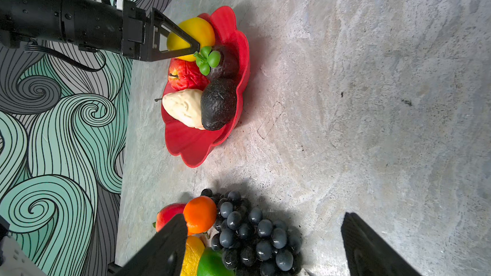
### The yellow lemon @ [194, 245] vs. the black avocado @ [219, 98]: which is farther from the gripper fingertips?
yellow lemon

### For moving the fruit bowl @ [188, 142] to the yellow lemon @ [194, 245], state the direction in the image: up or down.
down

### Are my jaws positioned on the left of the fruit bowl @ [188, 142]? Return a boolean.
false

